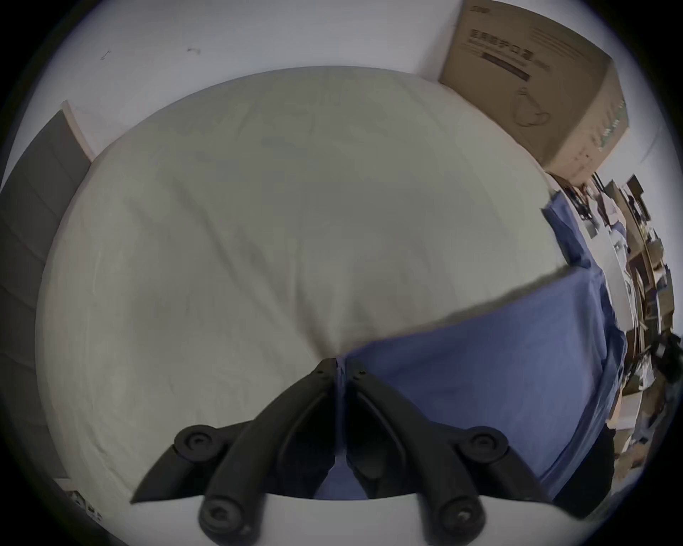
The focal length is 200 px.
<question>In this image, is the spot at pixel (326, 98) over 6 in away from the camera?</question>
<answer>yep</answer>
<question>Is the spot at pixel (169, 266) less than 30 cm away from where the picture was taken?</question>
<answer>yep</answer>
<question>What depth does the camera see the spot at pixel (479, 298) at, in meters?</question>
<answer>0.15 m</answer>
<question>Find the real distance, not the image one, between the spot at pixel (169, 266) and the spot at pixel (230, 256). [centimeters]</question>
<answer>7 cm</answer>
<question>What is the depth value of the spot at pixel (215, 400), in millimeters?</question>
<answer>107 mm</answer>
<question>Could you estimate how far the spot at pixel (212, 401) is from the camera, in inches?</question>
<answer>4 in</answer>
